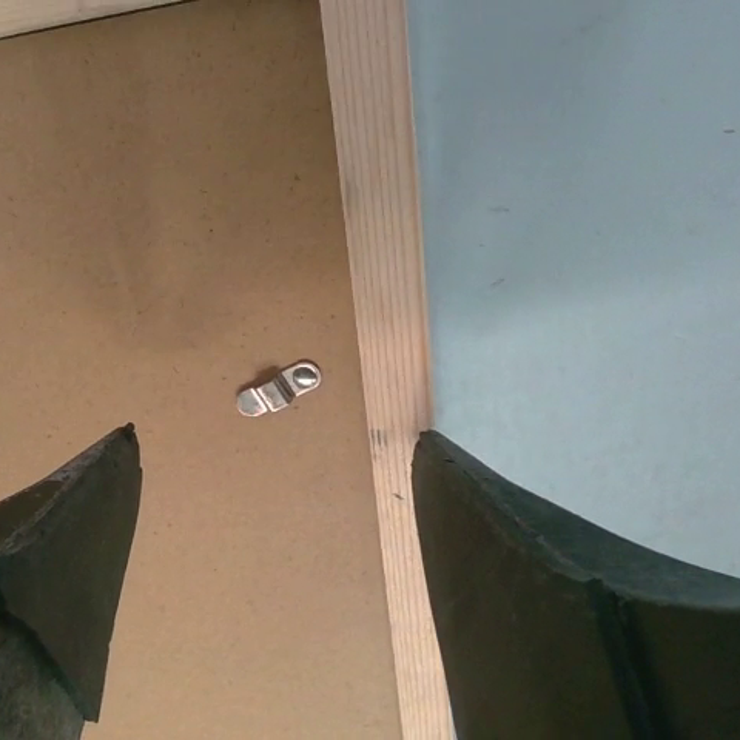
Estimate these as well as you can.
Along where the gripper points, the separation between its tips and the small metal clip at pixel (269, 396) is 2.5 cm.
